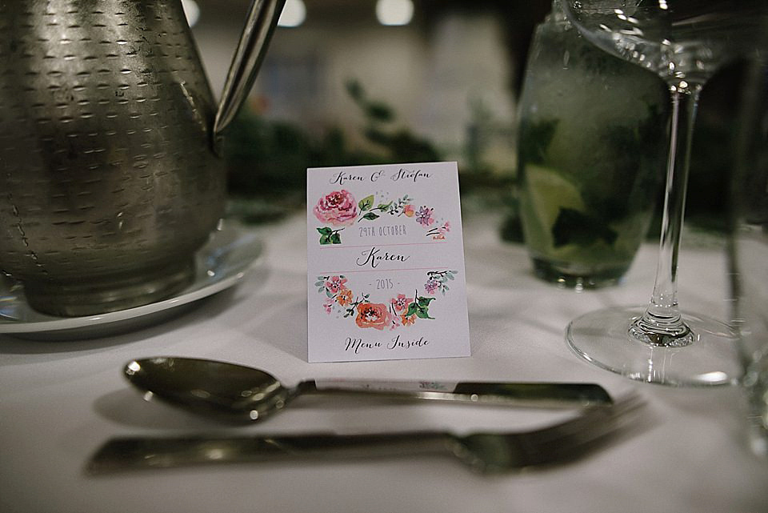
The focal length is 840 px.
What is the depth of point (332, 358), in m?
0.34
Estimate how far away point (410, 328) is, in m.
0.34
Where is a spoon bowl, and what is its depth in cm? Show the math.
Position in the image: (210, 386)
Edge pixels: (124, 372), (290, 399)
Size in the image = √((290 − 124)² + (399 − 372)²) = 168 px
Real size ≈ 6.1 cm
Depth = focal length × real size / size in the image = 840 × 6.1 / 168 = 30.5 cm
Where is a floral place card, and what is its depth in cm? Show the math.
Position in the image: (385, 263)
Edge pixels: (383, 166), (388, 358)
Size in the image = √((388 − 383)² + (358 − 166)²) = 192 px
Real size ≈ 7.9 cm
Depth = focal length × real size / size in the image = 840 × 7.9 / 192 = 34.6 cm
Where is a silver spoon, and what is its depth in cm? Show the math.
Position in the image: (272, 397)
Edge pixels: (128, 377), (612, 401)
Size in the image = √((612 − 128)² + (401 − 377)²) = 485 px
Real size ≈ 17.5 cm
Depth = focal length × real size / size in the image = 840 × 17.5 / 485 = 30.3 cm
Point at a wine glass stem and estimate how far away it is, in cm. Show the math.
Position in the image: (673, 217)
Edge pixels: (661, 344), (687, 82)
Size in the image = √((687 − 661)² + (344 − 82)²) = 263 px
Real size ≈ 10.8 cm
Depth = focal length × real size / size in the image = 840 × 10.8 / 263 = 34.5 cm
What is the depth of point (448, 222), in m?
0.35
